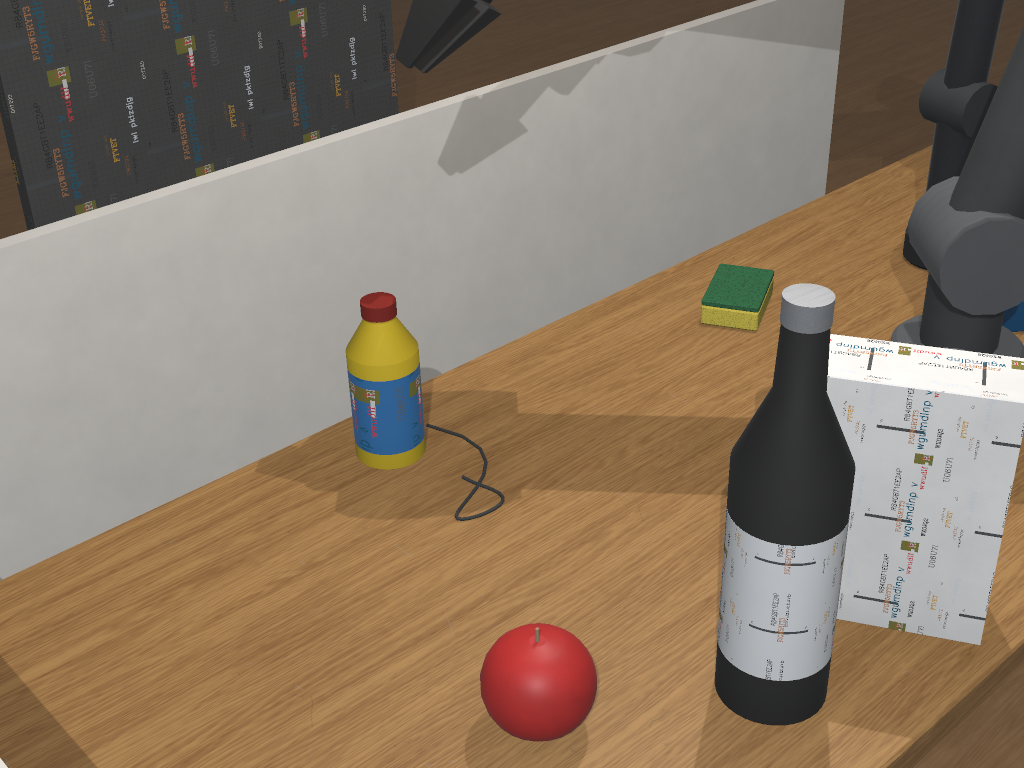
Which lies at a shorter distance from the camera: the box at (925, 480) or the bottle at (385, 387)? box
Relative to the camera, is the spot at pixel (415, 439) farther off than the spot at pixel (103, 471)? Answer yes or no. no
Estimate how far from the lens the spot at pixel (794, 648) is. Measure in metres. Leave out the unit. 0.85
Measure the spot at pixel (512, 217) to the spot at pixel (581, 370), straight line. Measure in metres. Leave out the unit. 0.45
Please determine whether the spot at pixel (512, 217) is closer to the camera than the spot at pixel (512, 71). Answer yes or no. yes
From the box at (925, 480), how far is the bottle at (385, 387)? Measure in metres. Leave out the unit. 0.45
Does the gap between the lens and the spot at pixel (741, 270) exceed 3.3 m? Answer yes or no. no
